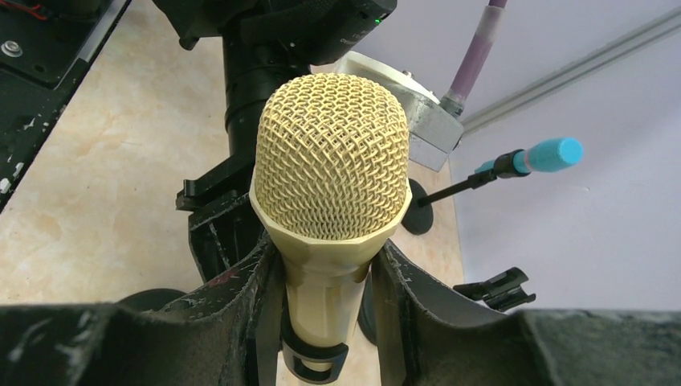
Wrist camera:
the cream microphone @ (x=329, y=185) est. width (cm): 4.5
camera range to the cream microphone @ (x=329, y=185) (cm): 8.7
